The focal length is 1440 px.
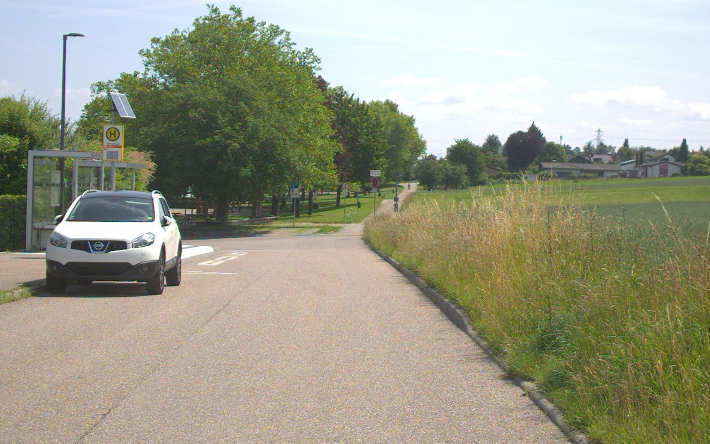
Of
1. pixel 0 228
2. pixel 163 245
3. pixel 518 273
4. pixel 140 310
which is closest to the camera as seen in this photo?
pixel 518 273

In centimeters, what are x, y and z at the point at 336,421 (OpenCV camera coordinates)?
(-13, 132, 958)

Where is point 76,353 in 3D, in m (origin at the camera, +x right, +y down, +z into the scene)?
(-2.63, 1.23, 13.56)

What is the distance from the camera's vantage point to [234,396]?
10725 mm

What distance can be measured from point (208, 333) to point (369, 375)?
3.96 m

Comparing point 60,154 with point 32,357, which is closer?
point 32,357

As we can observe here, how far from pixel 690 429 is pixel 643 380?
3.57 feet

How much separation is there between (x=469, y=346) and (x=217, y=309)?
17.2 feet

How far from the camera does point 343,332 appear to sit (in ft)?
52.4

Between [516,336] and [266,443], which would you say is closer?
[266,443]

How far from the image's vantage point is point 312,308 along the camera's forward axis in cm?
1926

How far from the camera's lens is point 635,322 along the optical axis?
9582 mm

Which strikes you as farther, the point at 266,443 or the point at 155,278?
the point at 155,278

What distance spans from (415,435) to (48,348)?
6.06 m

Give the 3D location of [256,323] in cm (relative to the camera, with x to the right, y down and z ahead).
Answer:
(-116, 118, 1691)

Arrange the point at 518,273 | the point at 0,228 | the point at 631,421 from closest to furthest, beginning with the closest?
1. the point at 631,421
2. the point at 518,273
3. the point at 0,228

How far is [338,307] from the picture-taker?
64.9 feet

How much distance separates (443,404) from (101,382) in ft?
9.55

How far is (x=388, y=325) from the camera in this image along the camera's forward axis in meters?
16.8

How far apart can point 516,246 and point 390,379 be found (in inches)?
187

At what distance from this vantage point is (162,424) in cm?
952

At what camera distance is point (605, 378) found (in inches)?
372

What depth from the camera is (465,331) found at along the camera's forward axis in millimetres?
16213
